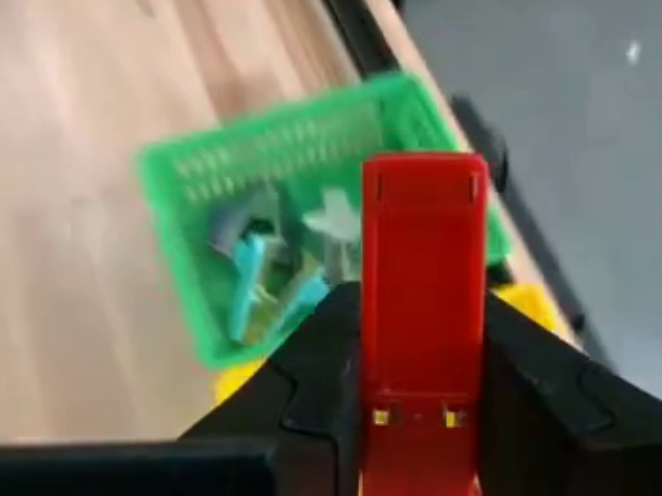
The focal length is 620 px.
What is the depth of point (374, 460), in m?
0.083
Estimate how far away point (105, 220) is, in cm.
34.6
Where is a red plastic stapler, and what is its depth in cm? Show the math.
Position in the image: (422, 296)
Edges: (361, 347), (481, 349)
Size in pixels = √((481 - 361)² + (349 - 347)²) = 120 px
Physical size ≈ 1.6 cm
Distance from the camera = focal length · physical size / size in pixels = 620 · 1.6 / 120 = 8.3 cm
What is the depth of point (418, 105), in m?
0.342
